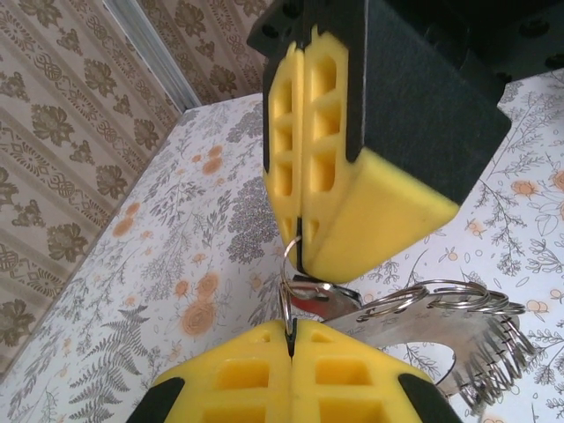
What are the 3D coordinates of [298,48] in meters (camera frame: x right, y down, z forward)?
(0.004, -0.046, 0.096)

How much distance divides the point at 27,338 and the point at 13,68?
408 millimetres

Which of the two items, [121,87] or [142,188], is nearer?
[142,188]

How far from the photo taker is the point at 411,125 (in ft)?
0.252

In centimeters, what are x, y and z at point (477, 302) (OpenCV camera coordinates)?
(6.6, 3.1, 11.7)

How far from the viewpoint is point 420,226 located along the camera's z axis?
85mm

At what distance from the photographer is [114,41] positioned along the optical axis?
0.674 metres

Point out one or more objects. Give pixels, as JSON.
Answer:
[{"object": "keyring", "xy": [286, 297]}]

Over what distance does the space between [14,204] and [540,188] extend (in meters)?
0.678

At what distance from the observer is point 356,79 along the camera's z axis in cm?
7.3

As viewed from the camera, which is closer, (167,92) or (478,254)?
(478,254)

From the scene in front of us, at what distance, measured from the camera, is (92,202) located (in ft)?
2.023

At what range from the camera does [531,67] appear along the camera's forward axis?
9.7 centimetres

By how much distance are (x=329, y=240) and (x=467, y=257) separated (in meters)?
0.286

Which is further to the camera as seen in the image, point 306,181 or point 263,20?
point 263,20

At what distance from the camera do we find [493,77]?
0.098 metres

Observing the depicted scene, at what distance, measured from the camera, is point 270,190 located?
110 millimetres

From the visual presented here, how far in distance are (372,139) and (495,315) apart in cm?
9.3
